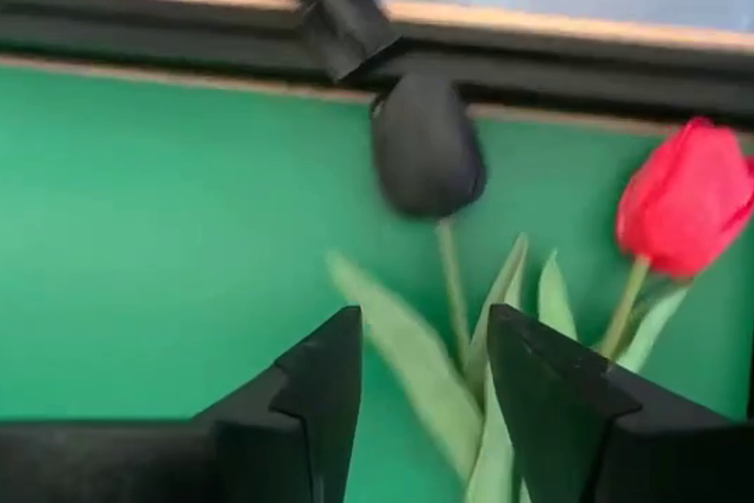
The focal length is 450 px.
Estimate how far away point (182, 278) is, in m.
0.167
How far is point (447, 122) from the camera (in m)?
0.142
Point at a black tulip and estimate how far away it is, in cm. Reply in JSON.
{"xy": [425, 143], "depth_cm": 14.2}
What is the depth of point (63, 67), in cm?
17.5
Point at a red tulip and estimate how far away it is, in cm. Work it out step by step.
Position in the image: (689, 196)
Opposite edges: (644, 256), (738, 140)
Size in pixels = sqrt((738 - 644)^2 + (256 - 140)^2) = 149 px
Actual size ≈ 4.7 cm
Distance from the camera = focal length * actual size / size in pixels = 450 * 4.7 / 149 = 14.2 cm
